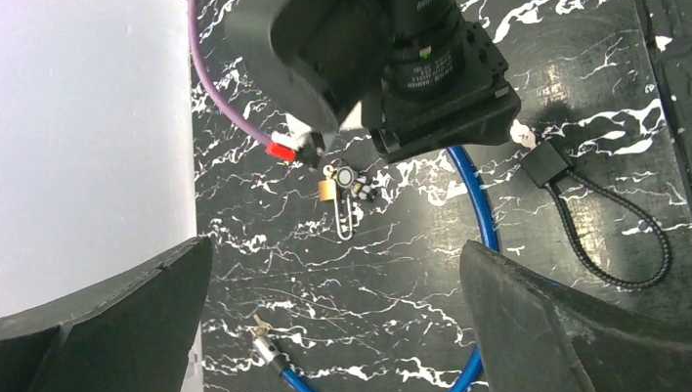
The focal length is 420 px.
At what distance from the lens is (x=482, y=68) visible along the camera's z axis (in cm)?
27.4

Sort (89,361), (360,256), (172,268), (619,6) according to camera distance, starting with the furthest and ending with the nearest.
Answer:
(360,256) > (619,6) > (172,268) > (89,361)

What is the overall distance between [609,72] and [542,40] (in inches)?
2.69

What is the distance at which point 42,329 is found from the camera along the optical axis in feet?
0.23

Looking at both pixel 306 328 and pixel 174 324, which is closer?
pixel 174 324

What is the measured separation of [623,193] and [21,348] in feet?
1.29

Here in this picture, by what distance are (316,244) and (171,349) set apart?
0.46m

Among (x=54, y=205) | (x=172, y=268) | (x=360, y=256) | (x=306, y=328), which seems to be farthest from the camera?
(x=54, y=205)

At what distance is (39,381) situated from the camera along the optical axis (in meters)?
0.07

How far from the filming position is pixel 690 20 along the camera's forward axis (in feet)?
1.07

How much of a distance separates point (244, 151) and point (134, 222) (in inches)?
9.17

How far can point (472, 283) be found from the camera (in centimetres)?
13.7

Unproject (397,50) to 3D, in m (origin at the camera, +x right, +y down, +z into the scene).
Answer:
(0.029, -0.082, 0.238)

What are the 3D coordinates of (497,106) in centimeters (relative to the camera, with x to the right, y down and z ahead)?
(10.2, -6.1, 28.5)

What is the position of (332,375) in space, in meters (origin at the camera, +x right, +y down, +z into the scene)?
(-0.017, 0.227, 0.532)

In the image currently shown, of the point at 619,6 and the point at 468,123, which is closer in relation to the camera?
the point at 468,123

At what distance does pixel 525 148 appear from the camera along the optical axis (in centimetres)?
39.9

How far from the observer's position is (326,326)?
546 millimetres

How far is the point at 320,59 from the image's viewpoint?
0.18 meters

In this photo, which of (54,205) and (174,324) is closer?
(174,324)

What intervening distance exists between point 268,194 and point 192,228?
236mm

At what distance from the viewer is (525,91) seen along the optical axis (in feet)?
1.32

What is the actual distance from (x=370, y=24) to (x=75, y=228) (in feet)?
2.11
